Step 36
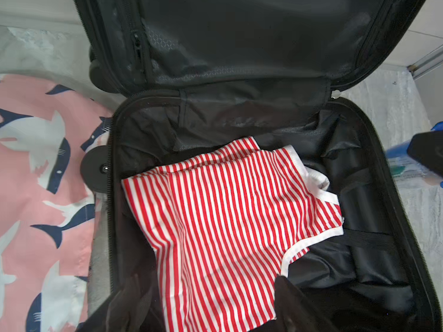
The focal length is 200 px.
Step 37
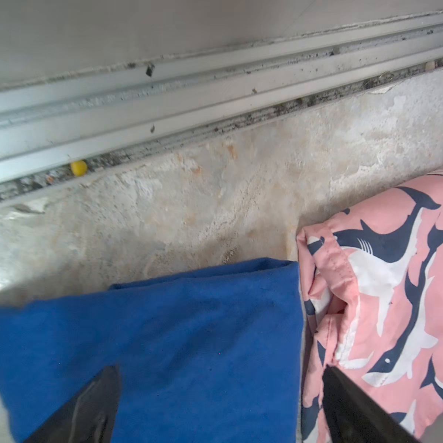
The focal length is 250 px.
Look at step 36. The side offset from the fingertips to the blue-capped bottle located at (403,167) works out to 31 cm right.
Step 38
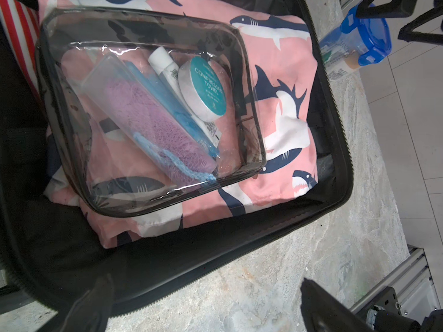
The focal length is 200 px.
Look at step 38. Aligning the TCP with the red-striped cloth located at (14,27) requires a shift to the left.
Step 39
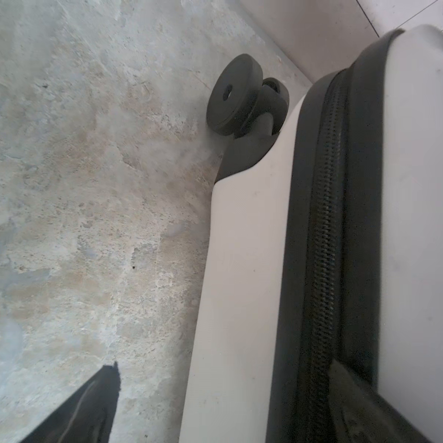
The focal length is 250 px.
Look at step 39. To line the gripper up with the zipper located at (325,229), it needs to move 4 cm right.
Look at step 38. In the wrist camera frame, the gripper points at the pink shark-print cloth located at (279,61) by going up.
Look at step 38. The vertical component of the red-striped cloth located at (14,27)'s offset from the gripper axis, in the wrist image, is 11 cm up.
